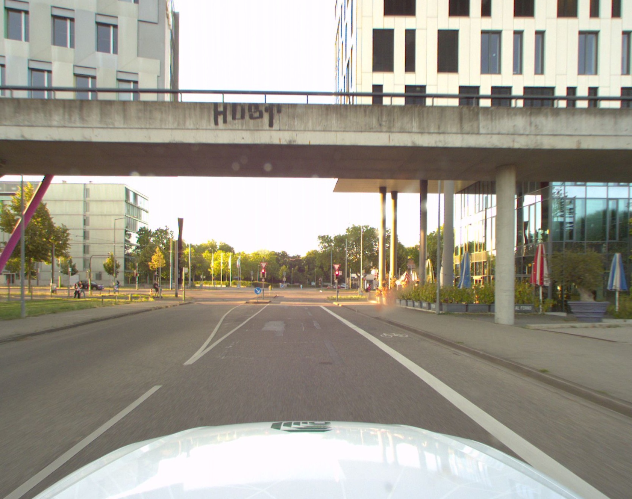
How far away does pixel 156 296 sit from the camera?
38674 mm

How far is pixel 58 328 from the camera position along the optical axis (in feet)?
42.2

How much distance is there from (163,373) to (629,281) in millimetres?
28299

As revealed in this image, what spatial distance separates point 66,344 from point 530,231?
27096mm

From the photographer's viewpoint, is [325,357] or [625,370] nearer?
[625,370]

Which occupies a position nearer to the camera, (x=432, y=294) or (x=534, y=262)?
(x=432, y=294)

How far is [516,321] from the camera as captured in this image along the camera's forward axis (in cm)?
1432

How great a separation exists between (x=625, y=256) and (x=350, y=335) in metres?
22.8

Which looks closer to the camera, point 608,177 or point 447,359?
point 447,359

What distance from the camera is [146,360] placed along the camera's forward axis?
7.22 metres

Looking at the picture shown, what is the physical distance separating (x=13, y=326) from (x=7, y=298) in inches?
1072

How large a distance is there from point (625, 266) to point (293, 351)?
2125 centimetres

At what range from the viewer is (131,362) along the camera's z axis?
277 inches

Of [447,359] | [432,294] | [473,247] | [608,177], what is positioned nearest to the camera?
[447,359]

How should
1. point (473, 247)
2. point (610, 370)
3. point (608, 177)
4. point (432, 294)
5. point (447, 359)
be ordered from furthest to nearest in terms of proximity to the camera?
point (473, 247) > point (432, 294) > point (608, 177) > point (447, 359) > point (610, 370)

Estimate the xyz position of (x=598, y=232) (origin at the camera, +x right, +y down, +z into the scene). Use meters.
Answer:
(19.55, -1.03, 26.81)

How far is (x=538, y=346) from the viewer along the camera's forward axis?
26.2 ft

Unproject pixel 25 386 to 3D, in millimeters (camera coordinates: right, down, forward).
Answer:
(-4612, 2129, 5343)

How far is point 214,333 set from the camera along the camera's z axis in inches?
452

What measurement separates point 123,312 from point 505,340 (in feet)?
65.9

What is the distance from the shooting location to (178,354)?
7.94m

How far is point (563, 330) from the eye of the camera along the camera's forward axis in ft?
35.0

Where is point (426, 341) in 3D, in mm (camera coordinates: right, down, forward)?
(2868, 2406, 9582)
